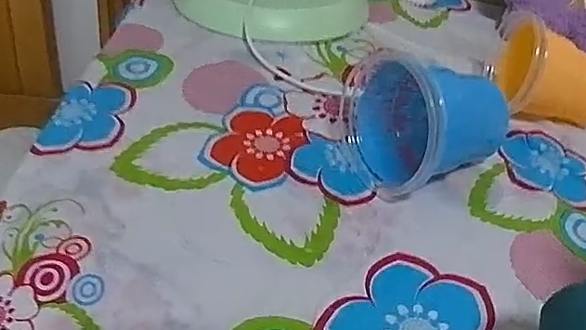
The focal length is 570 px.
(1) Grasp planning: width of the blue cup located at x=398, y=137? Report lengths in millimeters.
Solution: approximately 90mm
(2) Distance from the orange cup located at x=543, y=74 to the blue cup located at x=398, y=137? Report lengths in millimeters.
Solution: approximately 119mm
